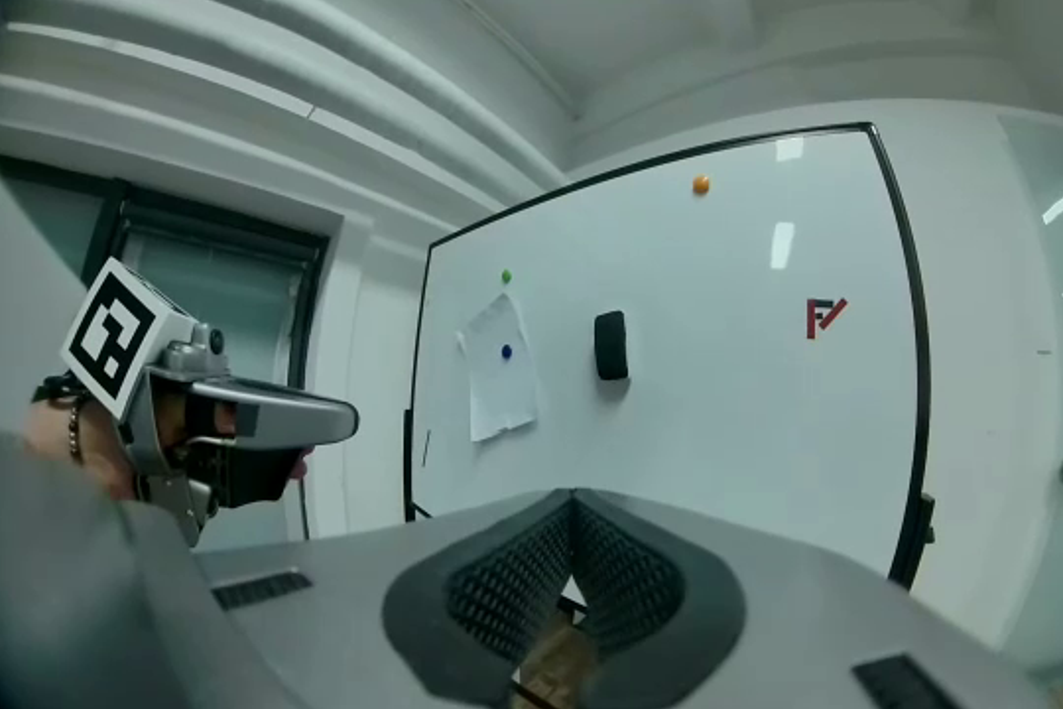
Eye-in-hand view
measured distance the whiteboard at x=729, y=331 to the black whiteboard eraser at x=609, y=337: 19 centimetres.
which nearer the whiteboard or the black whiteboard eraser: The whiteboard.
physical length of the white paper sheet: 30 centimetres.
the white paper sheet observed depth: 66 centimetres.
